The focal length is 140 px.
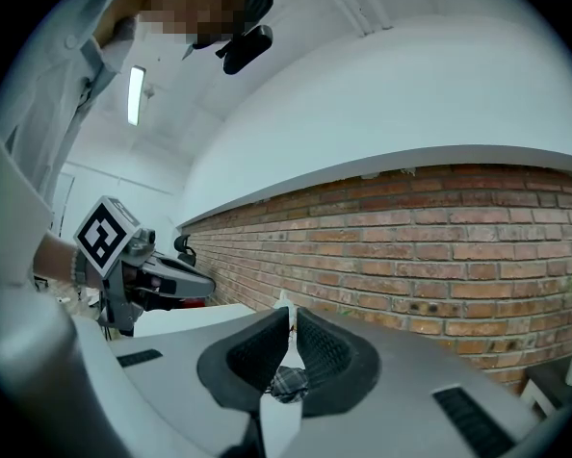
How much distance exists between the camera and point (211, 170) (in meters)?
1.702

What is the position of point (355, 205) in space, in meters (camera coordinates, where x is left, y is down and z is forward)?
(-0.287, -0.099, 0.561)

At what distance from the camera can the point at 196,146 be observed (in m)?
2.993

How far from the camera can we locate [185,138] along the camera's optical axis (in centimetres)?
269.2

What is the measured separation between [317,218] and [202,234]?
1.782m

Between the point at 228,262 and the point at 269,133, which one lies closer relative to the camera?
the point at 269,133

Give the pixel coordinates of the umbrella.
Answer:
(291,381)

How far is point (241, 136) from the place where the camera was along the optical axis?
4.190 feet

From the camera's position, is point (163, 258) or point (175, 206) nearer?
point (163, 258)

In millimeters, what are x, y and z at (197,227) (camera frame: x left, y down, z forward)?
(1407, -30, 2135)

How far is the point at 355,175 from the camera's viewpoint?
1.768 ft

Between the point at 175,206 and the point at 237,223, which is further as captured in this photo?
the point at 175,206

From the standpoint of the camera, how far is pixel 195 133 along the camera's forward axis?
2.573 metres

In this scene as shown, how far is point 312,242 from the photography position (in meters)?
0.663

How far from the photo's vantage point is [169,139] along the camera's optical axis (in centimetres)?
267.4

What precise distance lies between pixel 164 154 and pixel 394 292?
4.981m

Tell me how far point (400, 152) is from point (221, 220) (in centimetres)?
152.6

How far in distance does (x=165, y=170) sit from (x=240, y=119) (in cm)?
302.6
